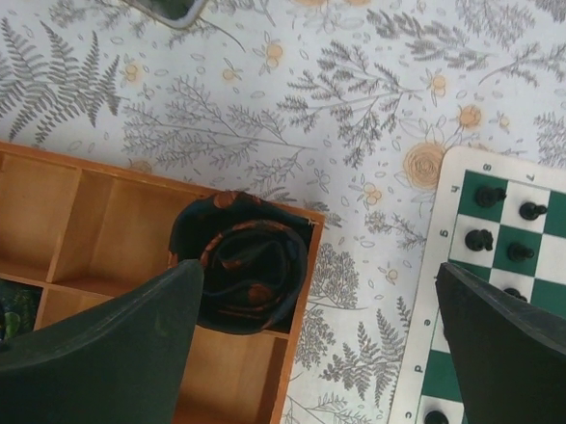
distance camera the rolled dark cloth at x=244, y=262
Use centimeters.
About 28.3 cm
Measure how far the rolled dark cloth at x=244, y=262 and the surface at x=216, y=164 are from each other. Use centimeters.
About 9.7 cm
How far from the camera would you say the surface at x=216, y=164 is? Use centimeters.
About 34.2 cm
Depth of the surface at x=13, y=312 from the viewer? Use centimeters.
About 28.3 cm
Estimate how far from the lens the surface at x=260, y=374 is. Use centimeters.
About 32.5 cm
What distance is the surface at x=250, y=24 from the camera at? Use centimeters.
About 34.8 cm
